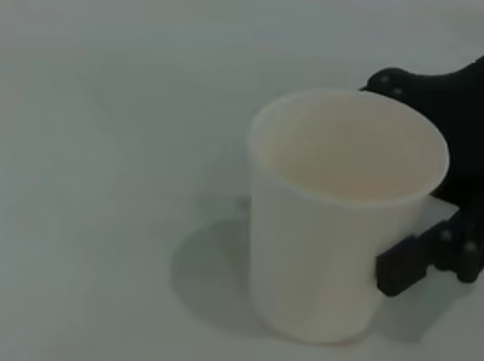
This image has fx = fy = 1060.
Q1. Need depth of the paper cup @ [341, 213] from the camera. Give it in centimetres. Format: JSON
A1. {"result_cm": 37.4}

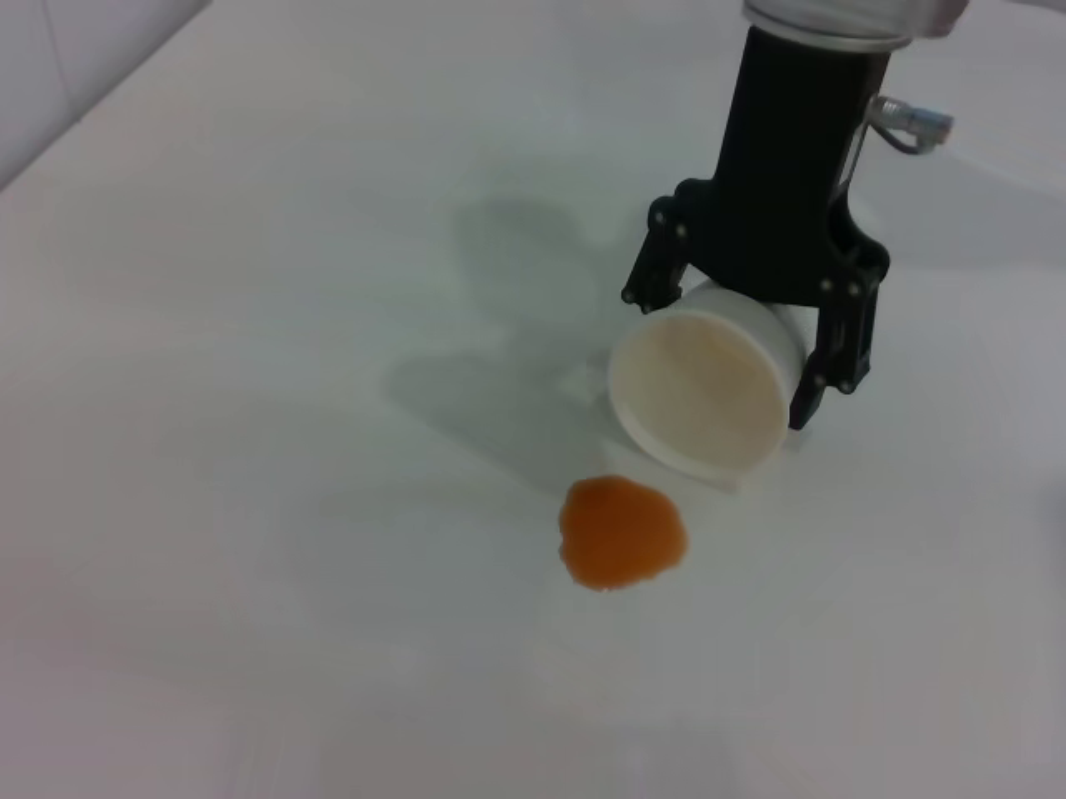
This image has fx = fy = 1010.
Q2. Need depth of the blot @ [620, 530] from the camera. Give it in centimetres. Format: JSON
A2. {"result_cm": 38.5}

